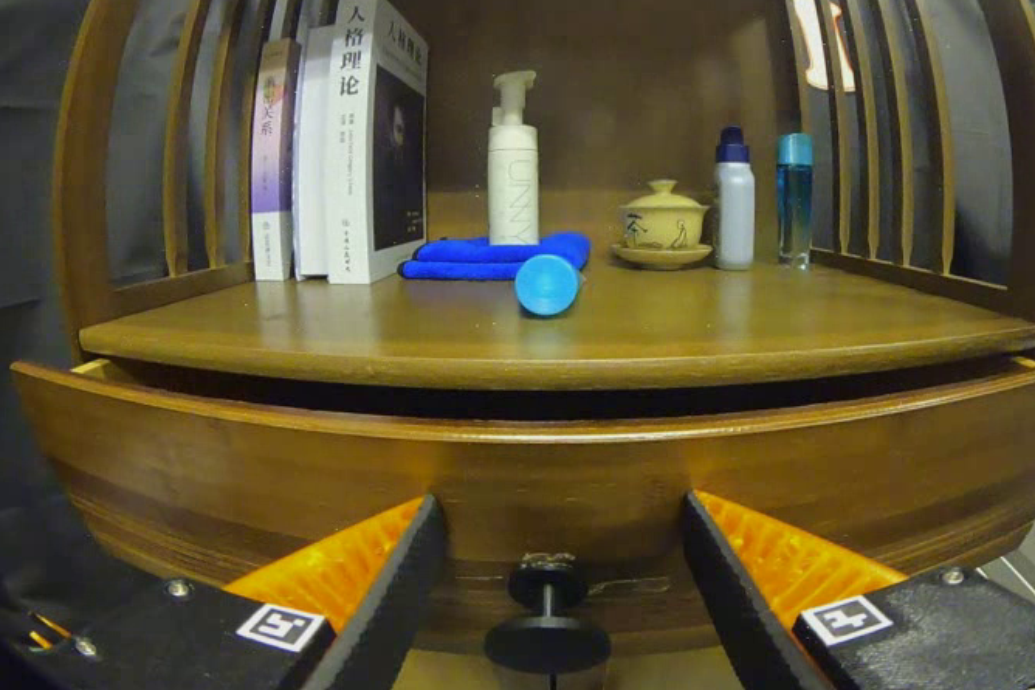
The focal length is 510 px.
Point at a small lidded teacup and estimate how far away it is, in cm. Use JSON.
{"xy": [663, 225], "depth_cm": 40.3}
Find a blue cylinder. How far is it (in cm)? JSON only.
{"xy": [547, 284], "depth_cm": 25.0}
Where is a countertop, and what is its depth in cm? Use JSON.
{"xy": [295, 331], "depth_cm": 22.2}
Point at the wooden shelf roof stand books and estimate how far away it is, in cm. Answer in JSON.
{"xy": [341, 140], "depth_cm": 33.8}
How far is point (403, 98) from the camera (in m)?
0.412
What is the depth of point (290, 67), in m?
0.344
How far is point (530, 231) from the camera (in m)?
0.422
